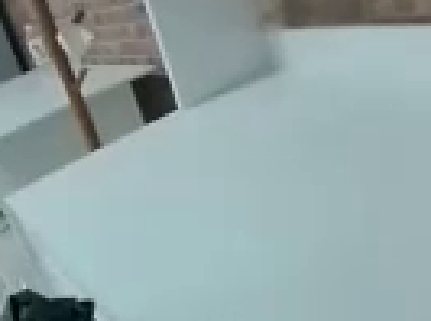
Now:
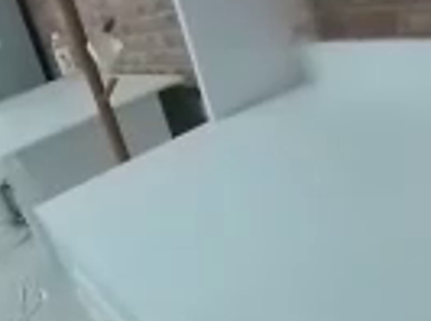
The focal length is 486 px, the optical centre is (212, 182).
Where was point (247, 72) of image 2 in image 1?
[215, 60]
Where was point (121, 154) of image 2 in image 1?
[93, 142]
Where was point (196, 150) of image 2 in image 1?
[165, 138]
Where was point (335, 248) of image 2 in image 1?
[294, 230]
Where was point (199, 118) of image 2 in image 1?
[168, 106]
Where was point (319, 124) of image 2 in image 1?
[284, 111]
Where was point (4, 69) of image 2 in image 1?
out of view
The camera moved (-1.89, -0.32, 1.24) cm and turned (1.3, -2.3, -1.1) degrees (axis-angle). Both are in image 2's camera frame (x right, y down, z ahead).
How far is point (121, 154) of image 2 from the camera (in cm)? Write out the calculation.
Match in image 1: (93, 142)
Lens distortion: small
With the camera's turn undone = (93, 142) rotated by (-1.3, 2.3, 1.1) degrees = (114, 151)
Shift in x = 114 - 121 = -7 px, too small to triangulate
Estimated depth ≈ 112.3 cm
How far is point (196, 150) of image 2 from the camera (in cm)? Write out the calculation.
Match in image 1: (165, 138)
Lens distortion: small
With the camera's turn undone = (165, 138) rotated by (-1.3, 2.3, 1.1) degrees = (185, 149)
Shift in x = 185 - 196 = -11 px
Pixels from centre = 185 - 212 = -27 px
Depth = (focal length · move right - pixels from centre · move ahead) / shift = (486 · (-1.89) - (-27) · 1.24) / (-11) = (-918.54 - (-33.48)) / (-11) = -885.06 / (-11) = 80.5 cm
